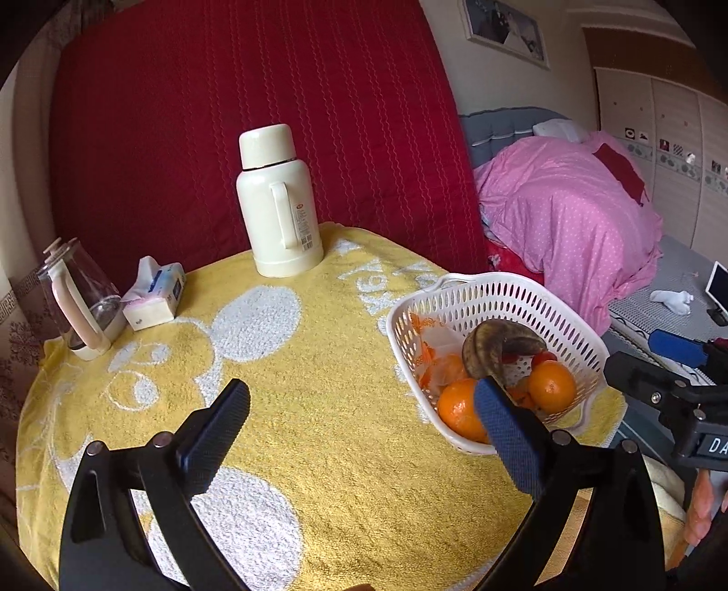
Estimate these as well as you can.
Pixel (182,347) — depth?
approx. 12.4 in
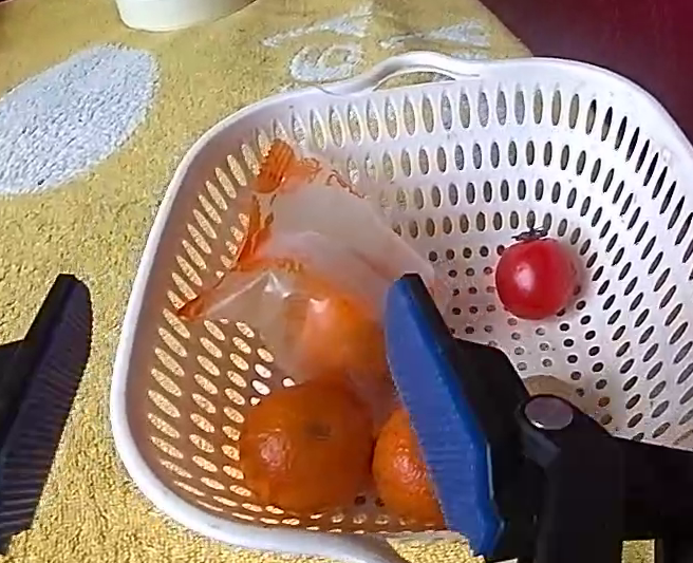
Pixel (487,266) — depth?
approx. 9.9 in
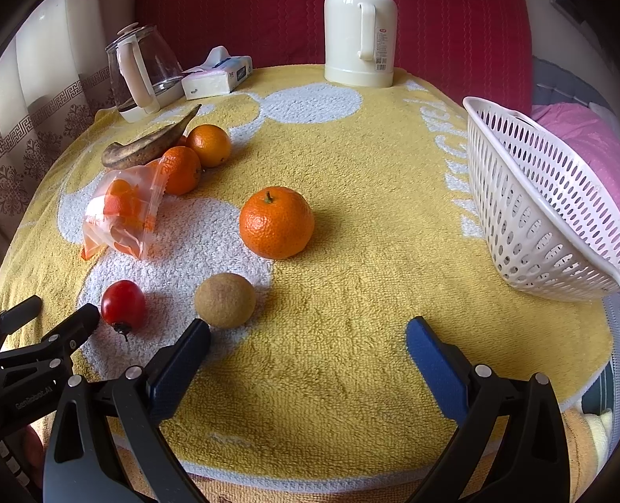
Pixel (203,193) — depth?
approx. 6.9 in
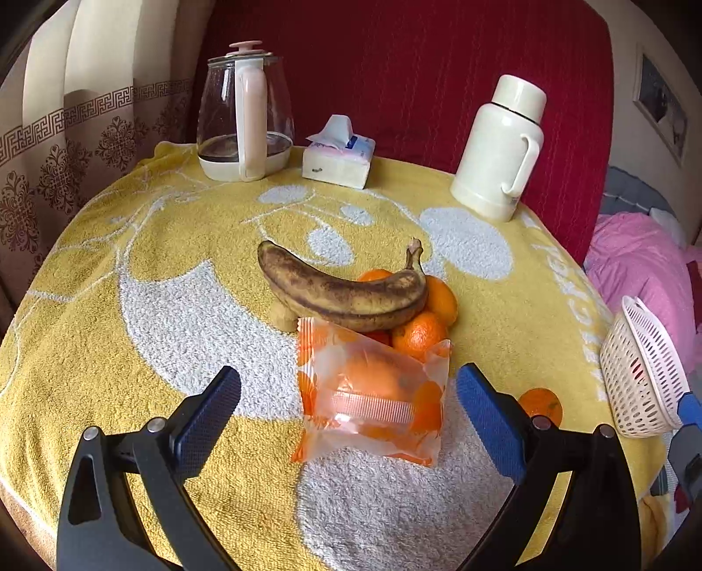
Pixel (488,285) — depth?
approx. 10.0 in
